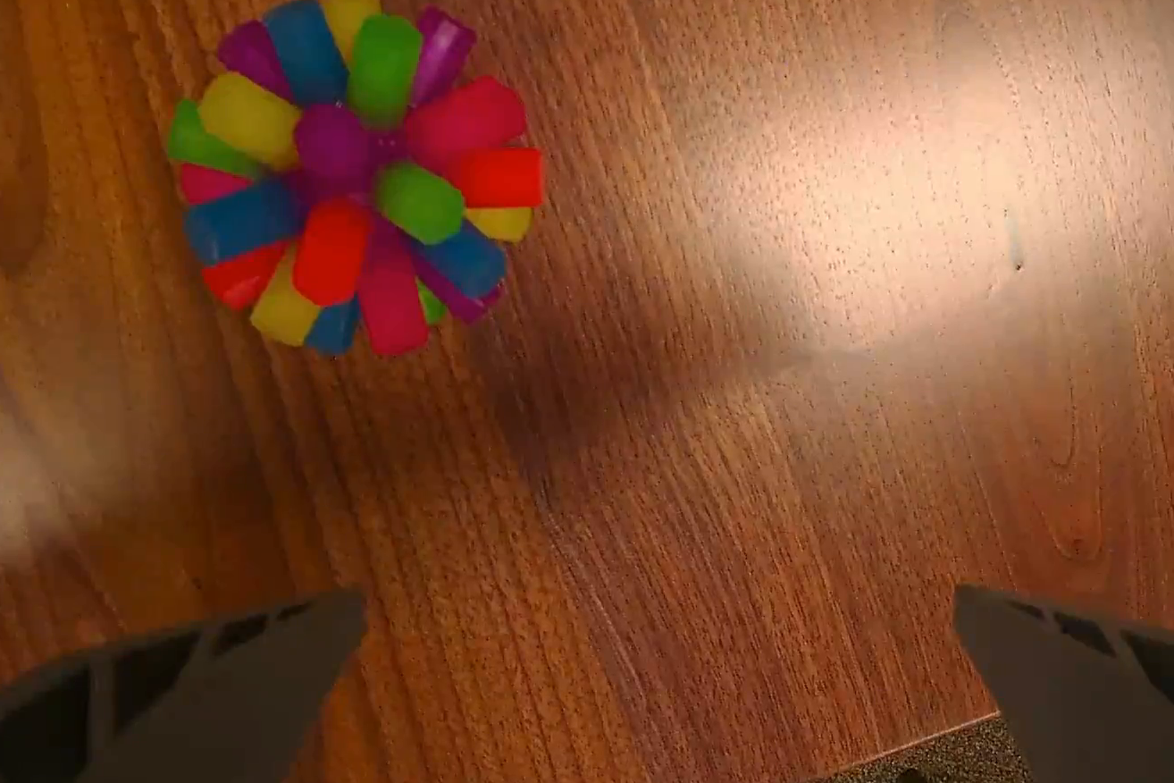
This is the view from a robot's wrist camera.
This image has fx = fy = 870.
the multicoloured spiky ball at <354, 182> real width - 66 mm
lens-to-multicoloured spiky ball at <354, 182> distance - 154 mm
